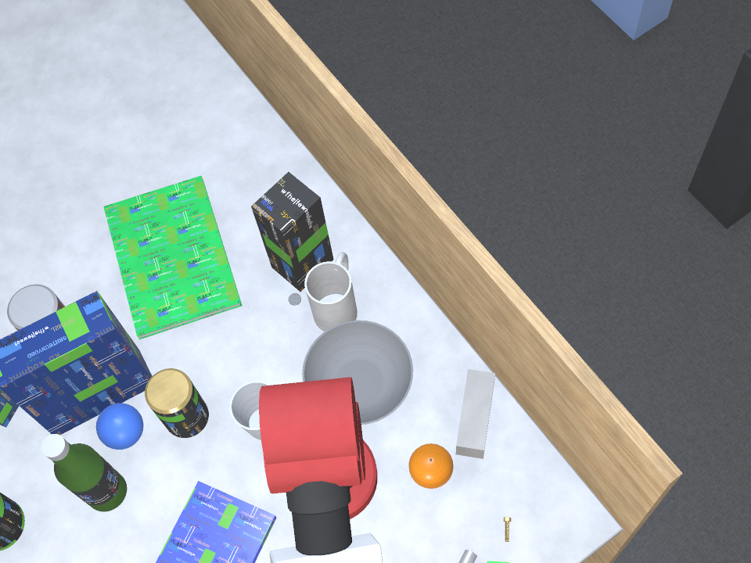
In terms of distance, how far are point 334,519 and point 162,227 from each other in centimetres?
63.2

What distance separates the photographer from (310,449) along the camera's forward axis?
1.236m

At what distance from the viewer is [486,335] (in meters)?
1.539

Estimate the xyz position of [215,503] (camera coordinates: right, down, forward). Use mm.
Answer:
(-225, 311, 1500)

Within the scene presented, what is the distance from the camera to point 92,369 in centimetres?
145.8

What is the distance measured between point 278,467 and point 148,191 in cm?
66.3

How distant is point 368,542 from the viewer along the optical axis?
1.306m

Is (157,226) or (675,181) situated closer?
(157,226)

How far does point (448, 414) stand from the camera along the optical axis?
1.551m

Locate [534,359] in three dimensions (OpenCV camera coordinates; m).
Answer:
(0.210, 0.103, 1.408)

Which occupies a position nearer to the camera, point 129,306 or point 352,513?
point 352,513

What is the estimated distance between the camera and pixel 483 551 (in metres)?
1.466

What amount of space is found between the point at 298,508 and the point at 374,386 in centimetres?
33.5

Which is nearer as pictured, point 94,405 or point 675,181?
point 94,405

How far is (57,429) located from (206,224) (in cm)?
38.8

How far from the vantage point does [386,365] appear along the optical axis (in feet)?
5.191

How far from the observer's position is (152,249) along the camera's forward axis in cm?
168.1
